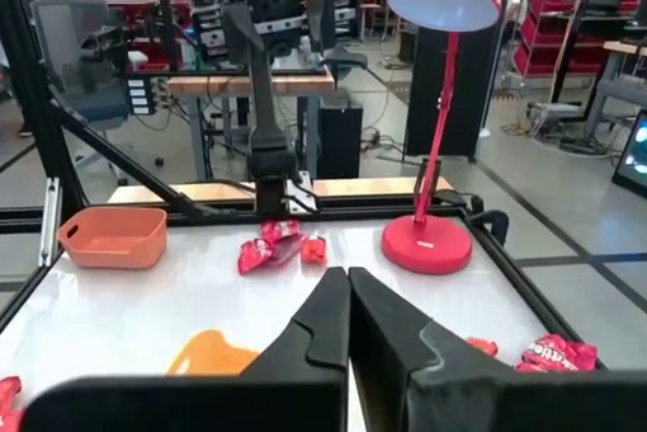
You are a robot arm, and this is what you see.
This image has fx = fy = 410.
- What's the end-to-end length of the orange tray (inches)?
- Based on the photo, the length of the orange tray is estimated at 6.6 inches.
- distance camera the orange tray
In inches, please.
- The range from the camera to the orange tray is 27.8 inches.
